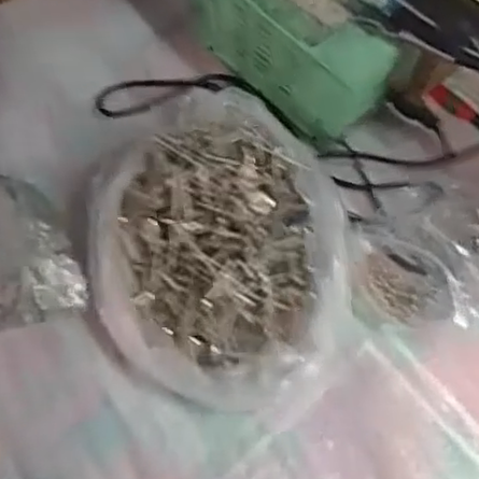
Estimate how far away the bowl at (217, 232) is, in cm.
48.9
